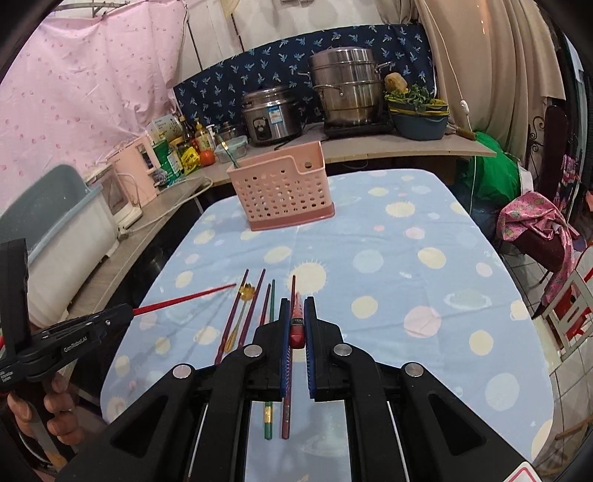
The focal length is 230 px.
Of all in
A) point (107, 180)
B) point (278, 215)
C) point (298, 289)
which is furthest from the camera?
point (107, 180)

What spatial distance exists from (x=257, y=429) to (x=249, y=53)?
1.391 meters

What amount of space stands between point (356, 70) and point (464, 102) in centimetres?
44.9

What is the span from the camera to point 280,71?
91.8cm

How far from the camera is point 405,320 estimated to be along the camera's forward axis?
250 mm

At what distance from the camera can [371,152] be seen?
62.8cm

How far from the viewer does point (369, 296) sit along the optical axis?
29.4 cm

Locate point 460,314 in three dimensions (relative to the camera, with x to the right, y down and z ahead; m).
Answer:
(0.204, 0.083, 0.228)

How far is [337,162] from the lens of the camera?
0.672 meters

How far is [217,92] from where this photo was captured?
1.015 meters

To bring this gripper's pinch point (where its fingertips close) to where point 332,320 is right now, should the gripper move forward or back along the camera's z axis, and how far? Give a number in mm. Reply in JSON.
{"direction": "forward", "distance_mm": 152}

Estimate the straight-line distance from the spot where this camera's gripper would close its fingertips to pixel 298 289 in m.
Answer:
0.209

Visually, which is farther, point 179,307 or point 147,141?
point 147,141

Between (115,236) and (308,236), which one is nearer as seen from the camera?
(308,236)

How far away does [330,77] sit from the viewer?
0.659 meters

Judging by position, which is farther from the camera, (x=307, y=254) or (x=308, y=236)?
(x=308, y=236)

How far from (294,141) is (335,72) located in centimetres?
35.4

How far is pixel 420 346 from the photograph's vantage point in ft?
0.717

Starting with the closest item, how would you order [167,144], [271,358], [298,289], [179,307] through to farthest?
[271,358] < [298,289] < [179,307] < [167,144]

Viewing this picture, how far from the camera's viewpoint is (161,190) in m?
0.828

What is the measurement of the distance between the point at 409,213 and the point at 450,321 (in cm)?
24.1

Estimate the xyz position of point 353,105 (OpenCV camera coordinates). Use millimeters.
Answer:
(203, -529, 708)

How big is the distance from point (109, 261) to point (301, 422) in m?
0.574

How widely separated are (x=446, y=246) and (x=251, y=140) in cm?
93.7

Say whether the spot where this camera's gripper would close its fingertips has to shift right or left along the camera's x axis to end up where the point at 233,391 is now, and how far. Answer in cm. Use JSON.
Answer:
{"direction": "left", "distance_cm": 1.9}

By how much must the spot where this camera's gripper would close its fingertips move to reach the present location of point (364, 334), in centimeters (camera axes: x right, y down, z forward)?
(7.8, 6.6, 12.4)

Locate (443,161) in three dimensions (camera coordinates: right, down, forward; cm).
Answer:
(54.6, -32.9, 69.3)
